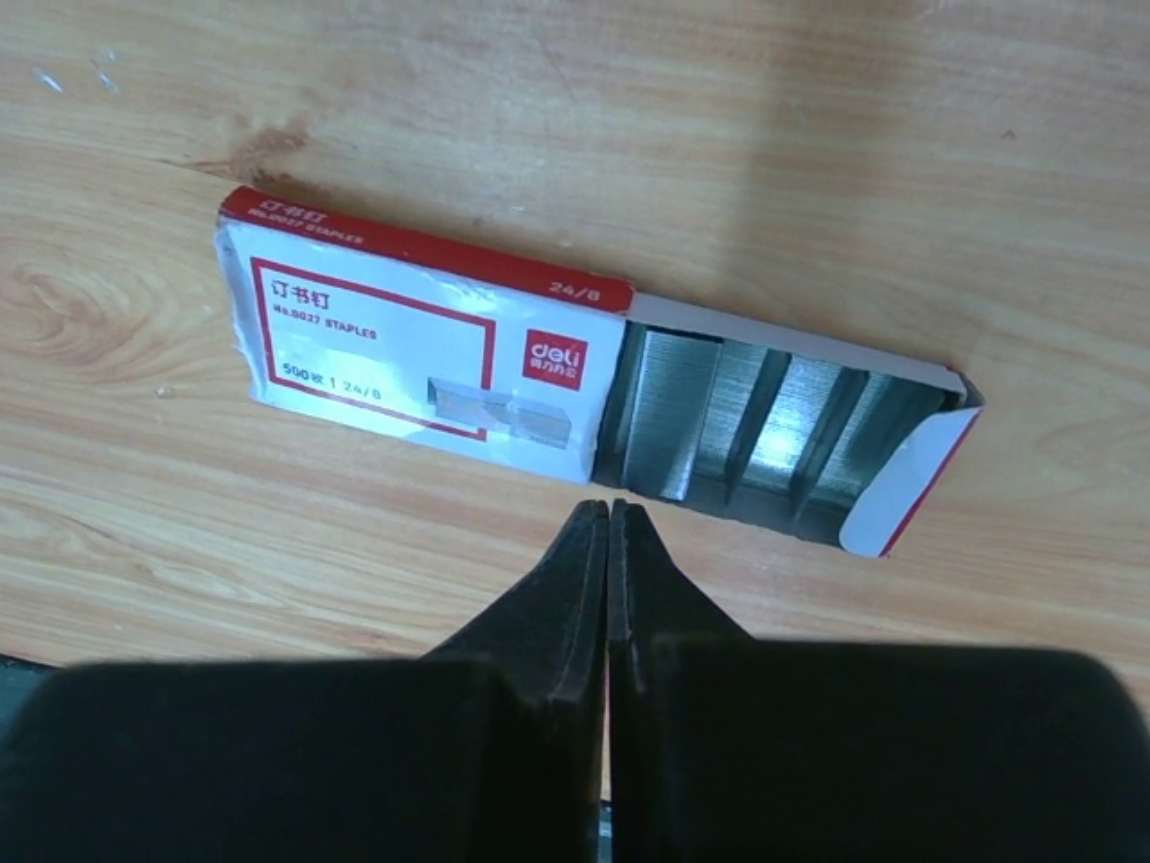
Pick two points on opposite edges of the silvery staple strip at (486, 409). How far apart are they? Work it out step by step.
Physical size ≈ 2.5 cm
Edge pixels: (430, 395), (570, 430)
Apparent size = sqrt((570 - 430)^2 + (430 - 395)^2) = 144 px
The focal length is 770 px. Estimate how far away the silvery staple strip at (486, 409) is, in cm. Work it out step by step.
Distance from the camera = focal length * physical size / apparent size = 770 * 2.5 / 144 = 13.4 cm
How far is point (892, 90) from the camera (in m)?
0.102
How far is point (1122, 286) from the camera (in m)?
0.112
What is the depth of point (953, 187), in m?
0.108
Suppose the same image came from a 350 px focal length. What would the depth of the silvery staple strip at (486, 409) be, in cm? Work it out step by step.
Distance from the camera = focal length * physical size / apparent size = 350 * 2.5 / 144 = 6.1 cm
